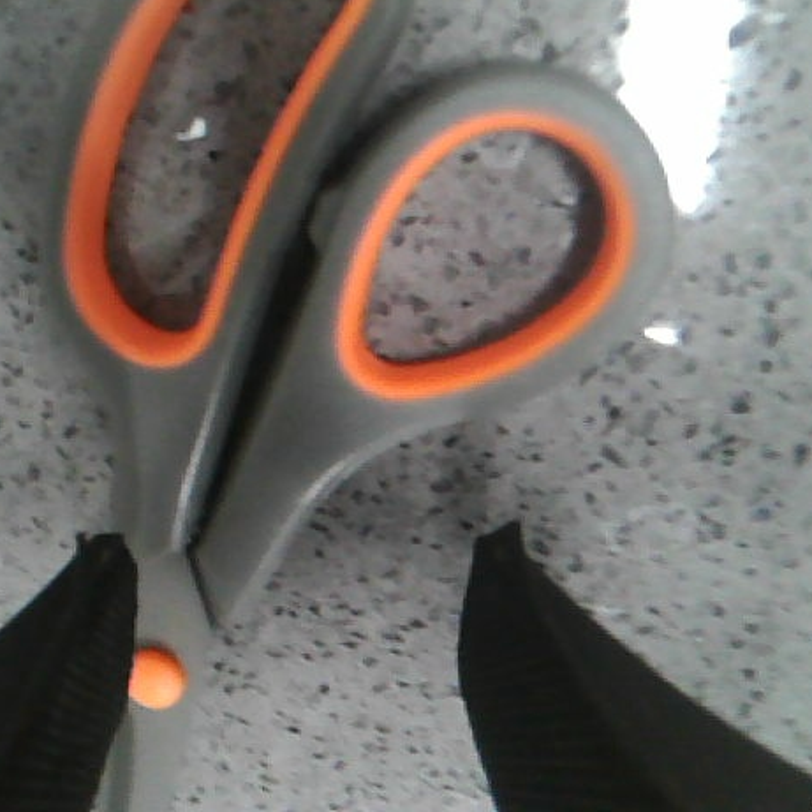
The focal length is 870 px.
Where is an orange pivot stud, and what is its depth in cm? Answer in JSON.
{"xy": [157, 677], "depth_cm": 13.5}
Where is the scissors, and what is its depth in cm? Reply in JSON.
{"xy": [268, 266], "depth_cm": 11.1}
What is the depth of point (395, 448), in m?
0.13
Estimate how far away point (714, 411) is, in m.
0.12
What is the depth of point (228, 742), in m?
0.15
